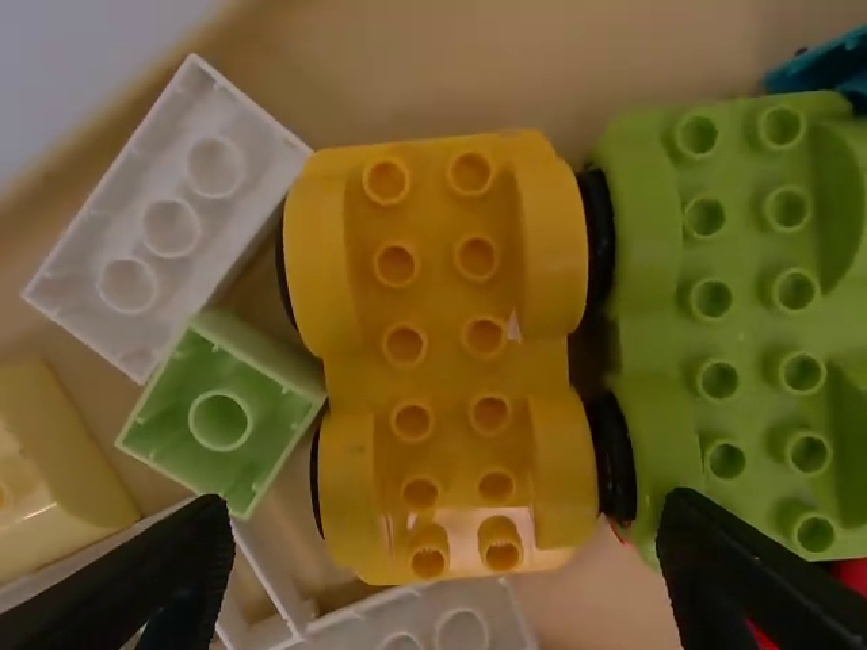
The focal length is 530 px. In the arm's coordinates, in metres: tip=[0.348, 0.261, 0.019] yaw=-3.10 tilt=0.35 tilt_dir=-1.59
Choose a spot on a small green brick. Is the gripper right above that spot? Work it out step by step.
Small green brick: pixel (218, 420)
Spot straight below the gripper: (445, 482)
Gap right in the image ≈ -0.049 m
Gap up in the image ≈ 0.013 m
Image right, in the arm's axes = (cos(yaw), sin(yaw)) = (cos(-3.10), sin(-3.10)) = (-0.999, -0.042)
Image up, in the arm's axes = (-sin(yaw), cos(yaw)) = (0.042, -0.999)
Move = gap right × image right + gap up × image up = -0.049 × (-0.999, -0.042) + 0.013 × (0.042, -0.999) = (0.049, -0.011) m
Target = tip + move = (0.348, 0.261) + (0.049, -0.011) = (0.397, 0.250) m
Distance to move = √(0.049² + (-0.011)²) = 0.050 m
Lined up (within 0.02 m)? 0.050 ≥ 0.02, so no
